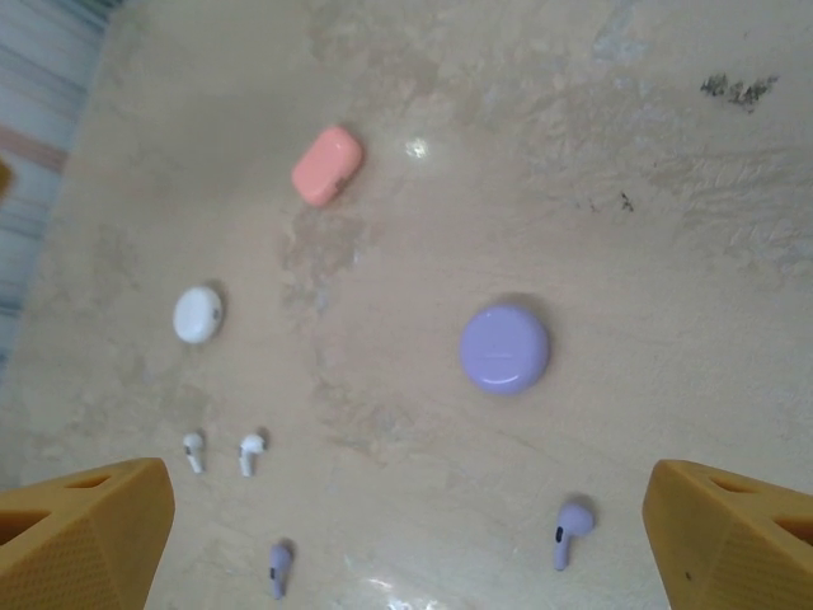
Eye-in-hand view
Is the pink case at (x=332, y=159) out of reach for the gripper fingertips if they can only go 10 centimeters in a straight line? yep
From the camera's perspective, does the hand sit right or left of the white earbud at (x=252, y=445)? right
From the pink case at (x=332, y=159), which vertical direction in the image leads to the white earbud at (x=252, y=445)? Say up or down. down
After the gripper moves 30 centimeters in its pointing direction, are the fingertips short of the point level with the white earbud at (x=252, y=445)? nope
